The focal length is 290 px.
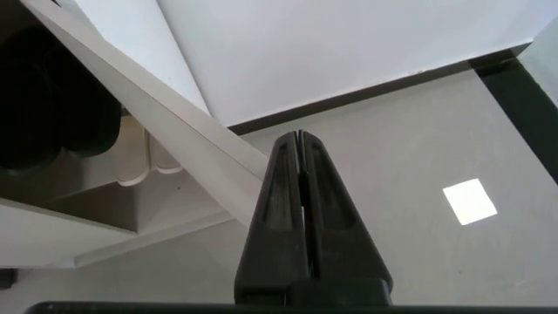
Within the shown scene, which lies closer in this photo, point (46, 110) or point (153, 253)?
point (46, 110)

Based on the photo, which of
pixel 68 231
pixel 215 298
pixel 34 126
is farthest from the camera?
pixel 215 298

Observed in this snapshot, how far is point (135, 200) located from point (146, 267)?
0.24 metres

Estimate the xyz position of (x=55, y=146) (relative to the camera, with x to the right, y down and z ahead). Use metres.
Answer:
(-0.297, -0.011, 0.381)

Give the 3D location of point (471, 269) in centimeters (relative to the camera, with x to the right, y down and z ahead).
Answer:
(62.5, 36.6, 90.6)

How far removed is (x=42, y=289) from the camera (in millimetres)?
929

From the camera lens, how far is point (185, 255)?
941 millimetres

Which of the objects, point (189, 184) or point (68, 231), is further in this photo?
point (189, 184)

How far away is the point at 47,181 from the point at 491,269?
1.27 metres

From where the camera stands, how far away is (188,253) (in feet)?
3.09

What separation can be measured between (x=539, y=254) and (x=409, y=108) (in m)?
0.63

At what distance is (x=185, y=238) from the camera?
94.8 cm

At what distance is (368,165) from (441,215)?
292 mm

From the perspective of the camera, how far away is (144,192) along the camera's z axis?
0.86 metres

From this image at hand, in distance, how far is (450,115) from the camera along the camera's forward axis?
107.2 centimetres

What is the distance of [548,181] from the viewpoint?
0.99m

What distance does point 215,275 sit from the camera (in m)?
0.92

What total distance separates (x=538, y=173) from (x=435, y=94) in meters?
0.44

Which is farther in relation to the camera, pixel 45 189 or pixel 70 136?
pixel 45 189

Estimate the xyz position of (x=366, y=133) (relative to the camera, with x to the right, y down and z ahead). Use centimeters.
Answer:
(33.4, -8.2, 105.7)

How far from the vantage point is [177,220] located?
829 millimetres

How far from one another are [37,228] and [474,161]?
126.7cm

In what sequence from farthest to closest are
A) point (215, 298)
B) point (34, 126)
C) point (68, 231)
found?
point (215, 298) > point (68, 231) > point (34, 126)
